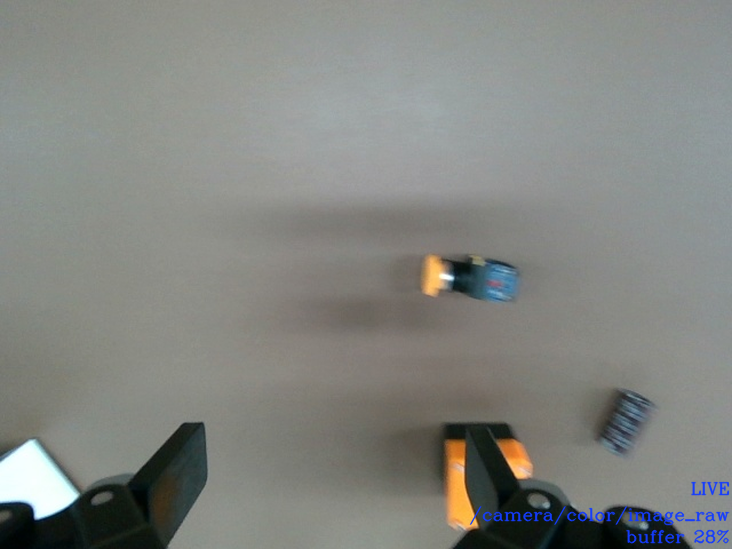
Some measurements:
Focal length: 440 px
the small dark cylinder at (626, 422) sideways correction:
10.9 inches to the right
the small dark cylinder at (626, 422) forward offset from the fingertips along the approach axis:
10.7 inches
